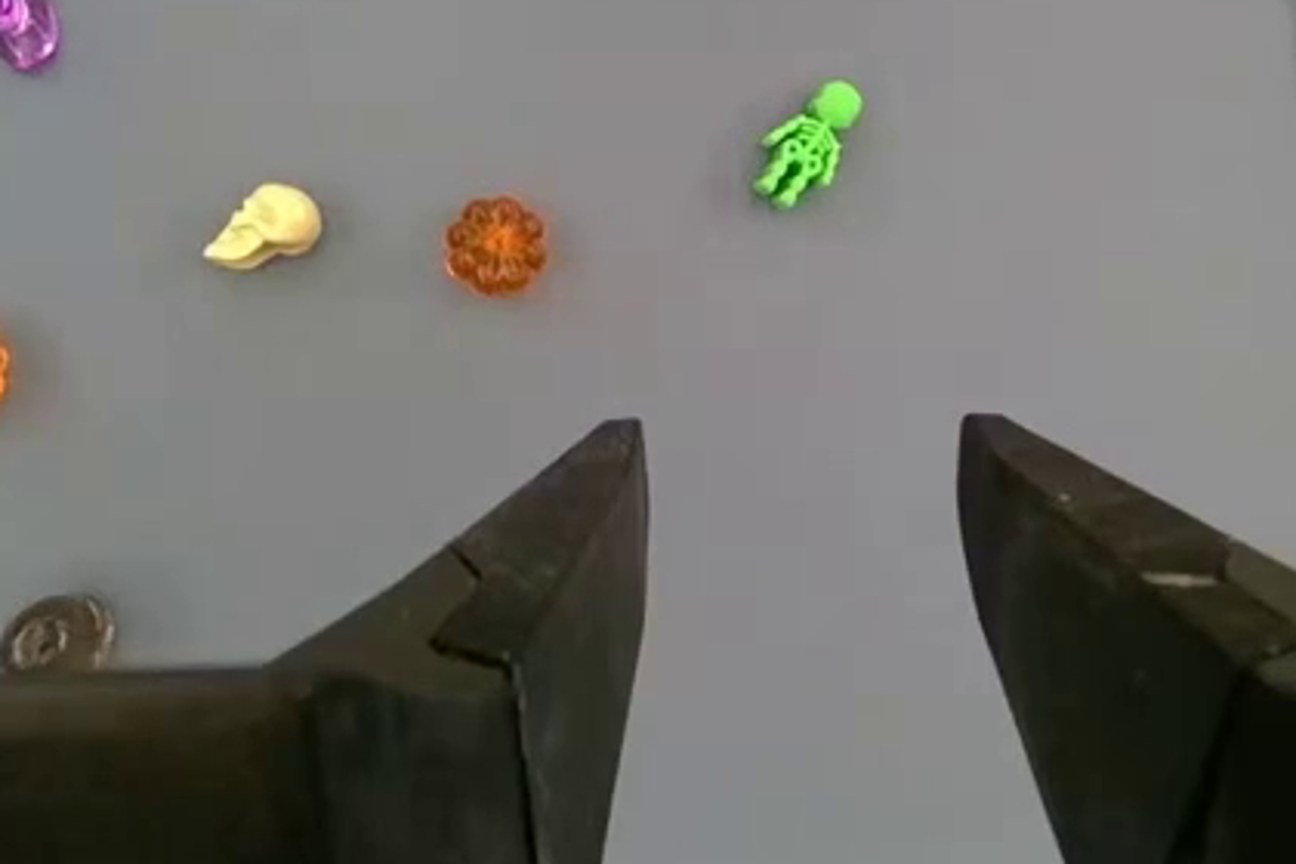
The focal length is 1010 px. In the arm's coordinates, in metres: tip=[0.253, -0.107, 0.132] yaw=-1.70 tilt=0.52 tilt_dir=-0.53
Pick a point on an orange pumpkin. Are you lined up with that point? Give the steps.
Orange pumpkin: pixel (495, 245)
Going straight down, the gripper lands at: (623, 444)
Gap right in the picture ≈ -0.031 m
Gap up in the picture ≈ 0.046 m
Picture right, in the arm's axes = (cos(yaw), sin(yaw)) = (cos(-1.70), sin(-1.70)) = (-0.129, -0.992)
Picture up, in the arm's axes = (-sin(yaw), cos(yaw)) = (0.992, -0.129)
Move = gap right × picture right + gap up × picture up = -0.031 × (-0.129, -0.992) + 0.046 × (0.992, -0.129) = (0.050, 0.025) m
Target = tip + move = (0.253, -0.107) + (0.050, 0.025) = (0.303, -0.082) m
Distance to move = √(0.050² + 0.025²) = 0.056 m
Lined up (within 0.02 m)? 0.056 ≥ 0.02, so no
